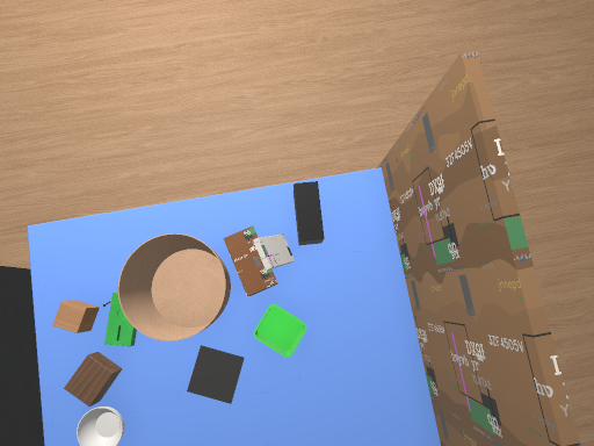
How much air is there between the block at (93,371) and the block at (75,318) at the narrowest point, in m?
0.05 m.
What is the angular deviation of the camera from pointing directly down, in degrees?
10°.
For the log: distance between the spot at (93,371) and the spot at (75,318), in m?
0.11 m.
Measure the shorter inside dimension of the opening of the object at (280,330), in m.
0.07 m.
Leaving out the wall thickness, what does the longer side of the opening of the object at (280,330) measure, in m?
0.08 m.
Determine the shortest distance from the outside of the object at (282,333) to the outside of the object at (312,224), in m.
0.13 m.
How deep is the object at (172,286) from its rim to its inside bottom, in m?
0.16 m.
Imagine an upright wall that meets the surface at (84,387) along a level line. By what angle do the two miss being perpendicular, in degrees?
0°.
